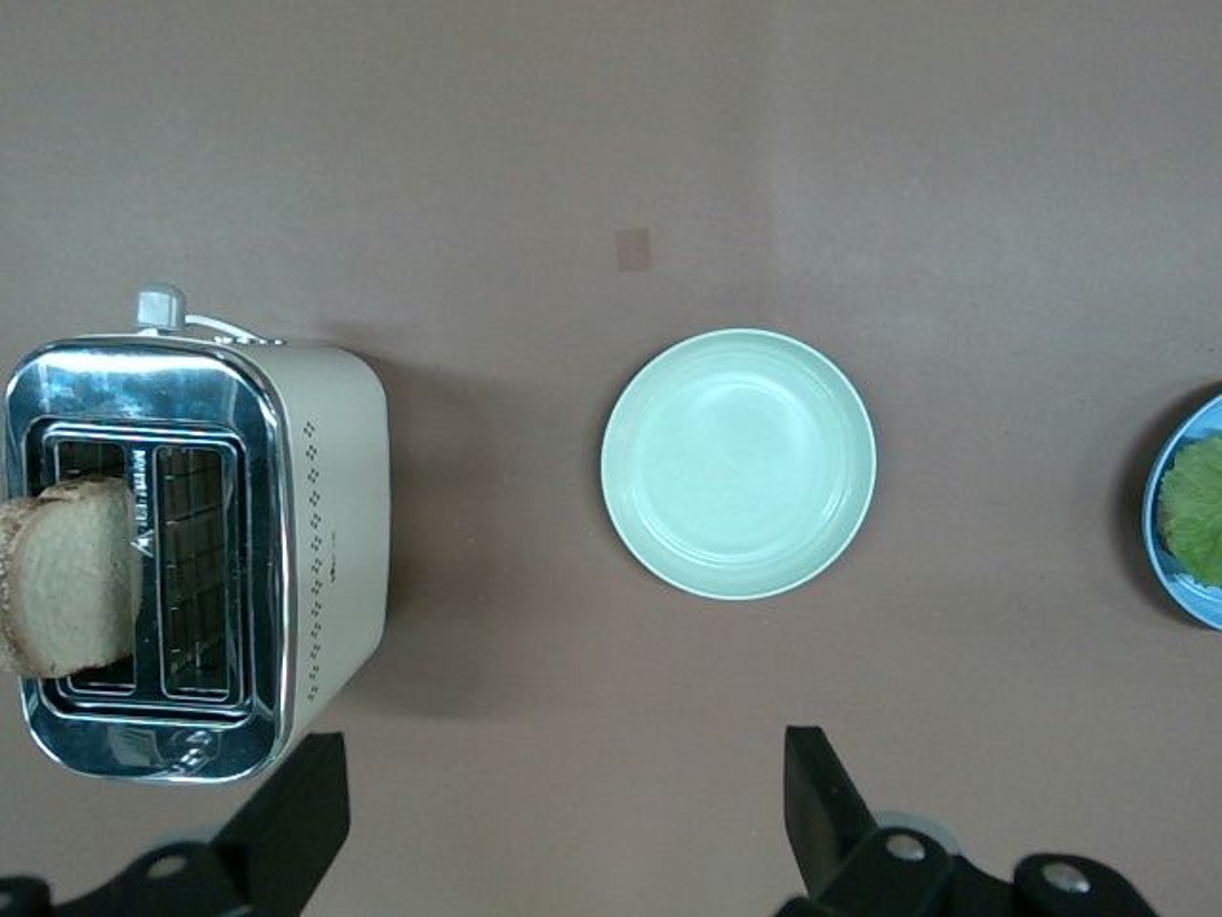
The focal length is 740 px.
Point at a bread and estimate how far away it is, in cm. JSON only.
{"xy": [69, 562], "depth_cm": 37.6}
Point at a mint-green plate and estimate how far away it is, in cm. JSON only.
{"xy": [739, 438], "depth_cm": 55.2}
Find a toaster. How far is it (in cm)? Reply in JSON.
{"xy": [249, 444], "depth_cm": 38.2}
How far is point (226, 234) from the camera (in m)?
0.544
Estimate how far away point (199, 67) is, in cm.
52.7
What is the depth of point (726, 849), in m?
0.608
